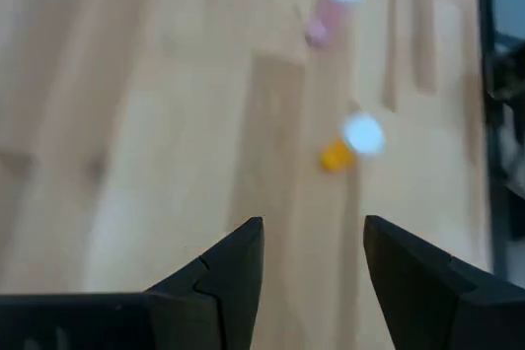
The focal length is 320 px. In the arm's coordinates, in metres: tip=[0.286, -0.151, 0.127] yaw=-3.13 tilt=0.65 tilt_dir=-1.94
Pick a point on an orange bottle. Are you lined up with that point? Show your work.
Orange bottle: pixel (349, 143)
Where the gripper would land if lowered vertically: (248, 244)
Offset right in the image ≈ 0.058 m
Offset up in the image ≈ 0.065 m
Image right, in the arm's axes = (cos(yaw), sin(yaw)) = (cos(-3.13), sin(-3.13)) = (-1.000, -0.012)
Image up, in the arm's axes = (-sin(yaw), cos(yaw)) = (0.012, -1.000)
Move = offset right × image right + offset up × image up = 0.058 × (-1.000, -0.012) + 0.065 × (0.012, -1.000) = (-0.057, -0.066) m
Goal = tip + move = (0.286, -0.151) + (-0.057, -0.066) = (0.229, -0.217) m
Distance to move = √((-0.057)² + (-0.066)²) = 0.087 m
Lined up (within 0.02 m)? 0.087 ≥ 0.02, so no
